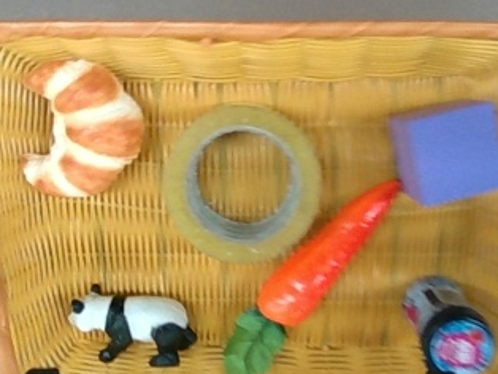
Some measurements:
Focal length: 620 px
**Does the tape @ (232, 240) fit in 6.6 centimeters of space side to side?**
No.

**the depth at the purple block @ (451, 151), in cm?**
41.6 centimeters.

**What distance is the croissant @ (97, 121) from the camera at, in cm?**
42.2 centimeters.

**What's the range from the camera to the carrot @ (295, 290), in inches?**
17.9 inches.

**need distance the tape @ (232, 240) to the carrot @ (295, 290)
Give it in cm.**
6.3 centimeters.

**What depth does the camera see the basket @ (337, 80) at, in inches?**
18.4 inches.

